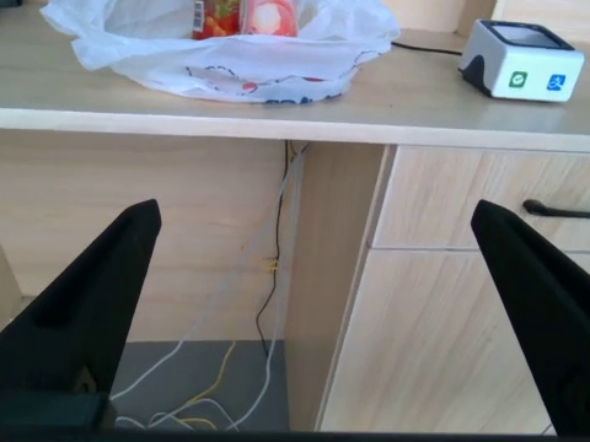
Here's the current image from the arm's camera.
**The point at (326, 44) further away than the point at (261, 377)? Answer yes or no.**
No.

**I need to know which is nearer the camera, the point at (436, 370) or the point at (242, 39).**
The point at (242, 39).

**Verify: the point at (278, 205) has smaller depth from the camera than the point at (250, 352). Answer yes or no.**
Yes.

**What's the camera depth reading for the point at (499, 397)?**
Roughly 29.0 inches.

**How far is the point at (278, 205) to the point at (242, 39)?**
Roughly 23.0 inches.

